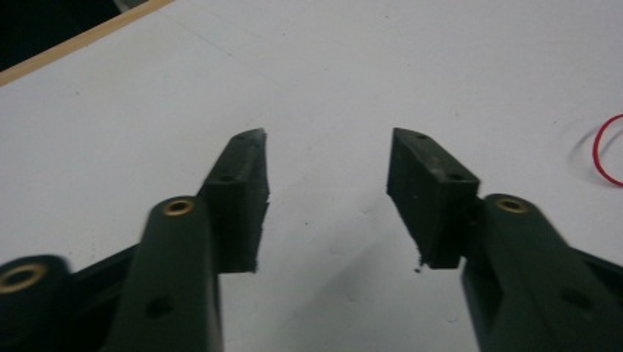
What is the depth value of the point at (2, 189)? 20.2 cm from the camera.
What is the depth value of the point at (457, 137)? 16.5 cm from the camera.
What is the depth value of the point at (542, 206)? 13.5 cm from the camera.
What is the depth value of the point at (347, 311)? 12.3 cm from the camera.
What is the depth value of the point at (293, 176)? 16.8 cm from the camera.
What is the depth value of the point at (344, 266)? 13.4 cm from the camera.
